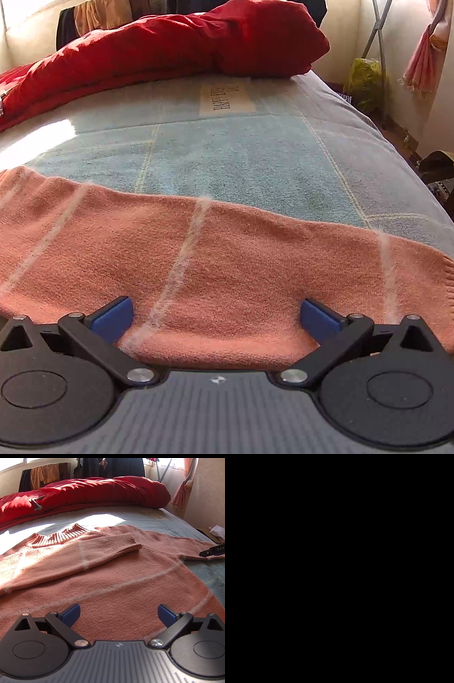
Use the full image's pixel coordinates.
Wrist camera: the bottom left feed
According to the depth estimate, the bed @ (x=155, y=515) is 58.3cm from the camera.
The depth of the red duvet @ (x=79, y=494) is 51.5cm.
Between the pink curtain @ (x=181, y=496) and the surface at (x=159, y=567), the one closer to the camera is the surface at (x=159, y=567).
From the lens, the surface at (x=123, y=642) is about 6.0cm away.
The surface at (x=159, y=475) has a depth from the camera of 174.8cm.
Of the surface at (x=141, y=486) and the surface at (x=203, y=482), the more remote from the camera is the surface at (x=203, y=482).
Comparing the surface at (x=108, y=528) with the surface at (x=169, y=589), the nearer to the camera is the surface at (x=169, y=589).
